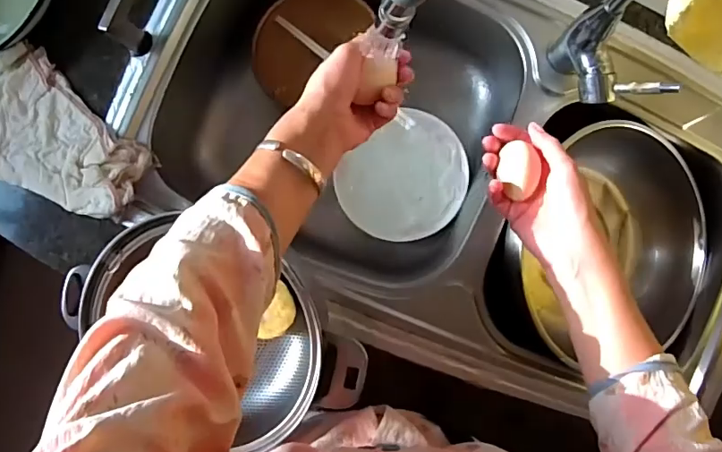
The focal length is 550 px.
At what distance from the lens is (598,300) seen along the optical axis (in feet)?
1.329

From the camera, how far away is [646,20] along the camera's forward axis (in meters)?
0.572

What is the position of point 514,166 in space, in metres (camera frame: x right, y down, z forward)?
(0.136, -0.053, 0.473)

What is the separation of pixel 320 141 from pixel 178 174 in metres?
0.377

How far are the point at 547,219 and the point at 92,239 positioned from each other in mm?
521

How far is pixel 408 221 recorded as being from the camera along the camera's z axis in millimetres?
745

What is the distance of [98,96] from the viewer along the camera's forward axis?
0.607m

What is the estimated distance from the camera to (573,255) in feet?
1.381

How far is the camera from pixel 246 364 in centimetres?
34.7

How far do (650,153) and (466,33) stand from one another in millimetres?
293

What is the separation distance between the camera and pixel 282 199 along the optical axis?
39.2cm

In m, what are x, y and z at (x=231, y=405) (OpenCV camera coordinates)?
(-0.079, 0.110, 0.314)

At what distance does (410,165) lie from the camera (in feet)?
2.426

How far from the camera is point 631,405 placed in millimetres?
364

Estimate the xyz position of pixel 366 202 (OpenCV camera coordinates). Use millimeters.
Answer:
(7, -32, 737)
